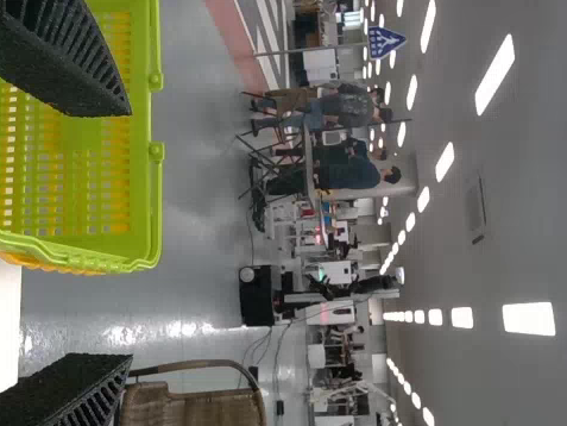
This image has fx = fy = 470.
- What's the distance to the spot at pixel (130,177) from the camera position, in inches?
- 20.3 inches
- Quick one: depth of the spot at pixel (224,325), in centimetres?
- 389.1 centimetres
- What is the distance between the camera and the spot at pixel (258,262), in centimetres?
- 548.5 centimetres
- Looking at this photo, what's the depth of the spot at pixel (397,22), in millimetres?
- 8371 millimetres
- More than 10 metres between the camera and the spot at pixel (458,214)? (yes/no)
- no
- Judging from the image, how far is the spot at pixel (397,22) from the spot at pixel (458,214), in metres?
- 3.953 metres
